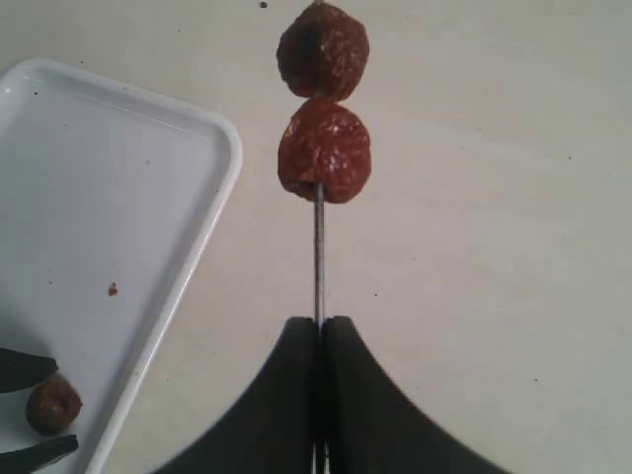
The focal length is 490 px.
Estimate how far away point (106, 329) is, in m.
0.267
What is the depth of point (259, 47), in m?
0.294
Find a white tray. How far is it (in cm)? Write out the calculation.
Pixel: (119, 173)
Edge pixels: (120, 83), (120, 426)
Apparent size = 426 − 83 = 343 px
Real size ≈ 19.7 cm
Depth = focal length × real size / apparent size = 490 × 19.7 / 343 = 28.1 cm
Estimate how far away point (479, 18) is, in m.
0.263
